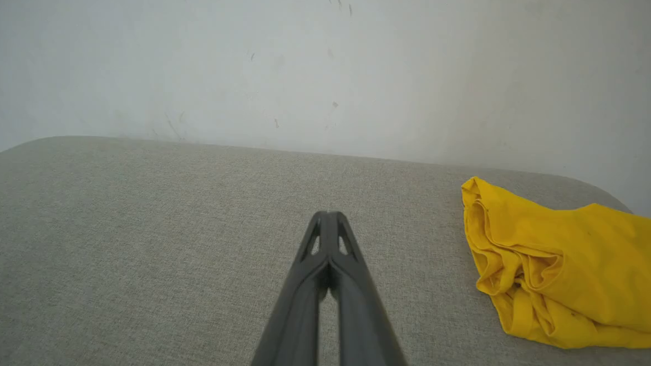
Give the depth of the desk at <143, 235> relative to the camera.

approximately 27.6 centimetres

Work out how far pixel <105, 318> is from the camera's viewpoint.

approximately 20.8 centimetres

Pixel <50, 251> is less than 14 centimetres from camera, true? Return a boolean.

false

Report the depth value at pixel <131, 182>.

approximately 36.5 centimetres

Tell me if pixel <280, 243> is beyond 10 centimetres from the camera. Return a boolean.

true

